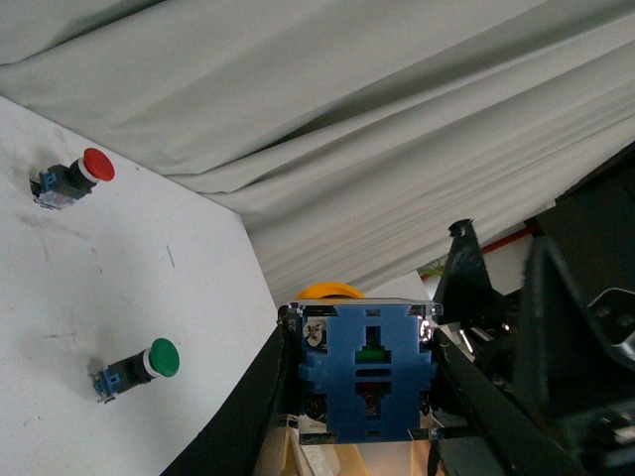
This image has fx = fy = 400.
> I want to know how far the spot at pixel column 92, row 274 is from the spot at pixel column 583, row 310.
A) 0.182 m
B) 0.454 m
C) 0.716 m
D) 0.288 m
B)
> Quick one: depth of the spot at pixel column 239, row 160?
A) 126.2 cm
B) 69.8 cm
B)
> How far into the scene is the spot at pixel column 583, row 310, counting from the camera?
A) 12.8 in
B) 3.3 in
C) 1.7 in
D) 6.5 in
D)
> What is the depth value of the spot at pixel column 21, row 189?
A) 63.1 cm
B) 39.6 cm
B)
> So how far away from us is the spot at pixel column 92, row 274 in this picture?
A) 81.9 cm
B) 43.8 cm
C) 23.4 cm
B)
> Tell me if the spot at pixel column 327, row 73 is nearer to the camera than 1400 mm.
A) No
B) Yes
B)
